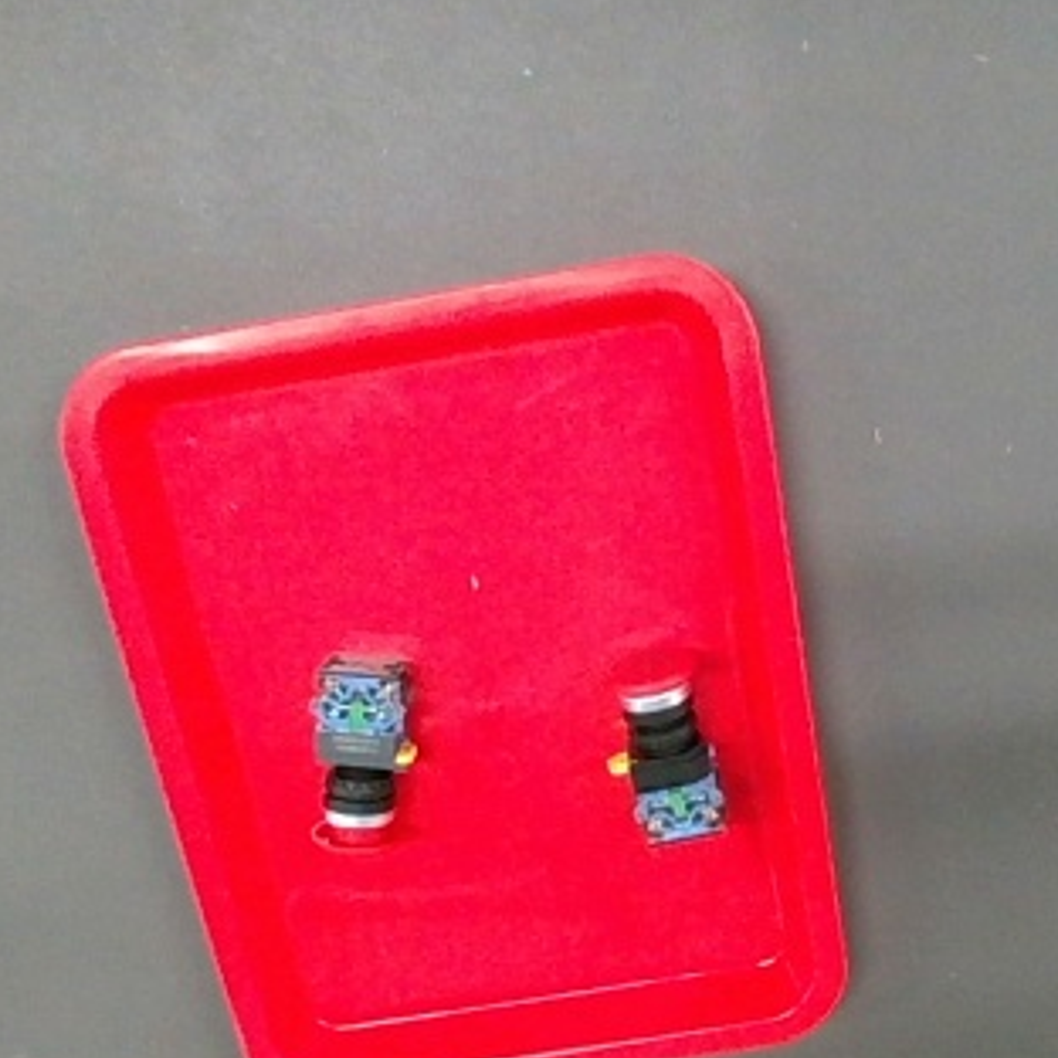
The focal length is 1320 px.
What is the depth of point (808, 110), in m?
0.490
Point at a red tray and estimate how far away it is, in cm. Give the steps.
Location: (503, 486)
Edges: (154, 747), (798, 634)
Size in the image = sqrt((798 - 154)^2 + (747 - 634)^2) = 654 px
True size: about 26.7 cm
Depth = focal length * true size / size in the image = 1320 * 26.7 / 654 = 53.9 cm
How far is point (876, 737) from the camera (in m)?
0.565
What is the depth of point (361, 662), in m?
0.547
